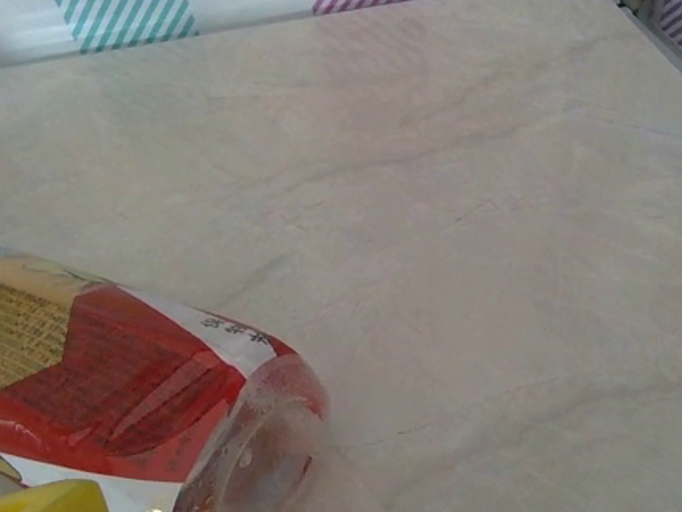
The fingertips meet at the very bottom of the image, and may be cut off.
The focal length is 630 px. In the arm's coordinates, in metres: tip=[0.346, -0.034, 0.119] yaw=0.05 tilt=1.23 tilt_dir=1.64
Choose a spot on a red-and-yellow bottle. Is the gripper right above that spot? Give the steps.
Red-and-yellow bottle: pixel (99, 384)
Spot straight below the gripper: below the picture
Gap right in the picture: about -0.089 m
Gap up in the picture: about 0.058 m
Picture right, in the arm's axes = (cos(yaw), sin(yaw)) = (cos(0.05), sin(0.05)) = (0.999, 0.050)
Picture up, in the arm's axes = (-sin(yaw), cos(yaw)) = (-0.050, 0.999)
Move = gap right * picture right + gap up * picture up = -0.089 * (0.999, 0.050) + 0.058 * (-0.050, 0.999) = (-0.092, 0.053) m
New position = tip + move = (0.346, -0.034) + (-0.092, 0.053) = (0.254, 0.019) m
Distance to move = sqrt((-0.092)^2 + 0.053^2) = 0.106 m
Lined up (within 0.02 m)? 0.106 >= 0.02, so no
